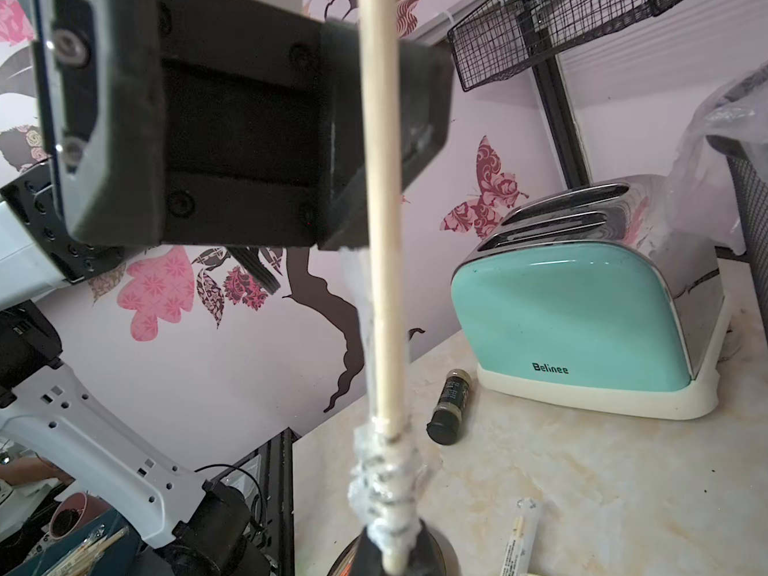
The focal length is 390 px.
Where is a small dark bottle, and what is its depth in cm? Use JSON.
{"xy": [442, 427], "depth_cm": 51.4}
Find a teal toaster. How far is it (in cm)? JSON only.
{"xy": [595, 310], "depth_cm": 37.4}
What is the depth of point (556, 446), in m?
0.44
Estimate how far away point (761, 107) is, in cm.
18.8
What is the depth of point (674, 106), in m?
0.55
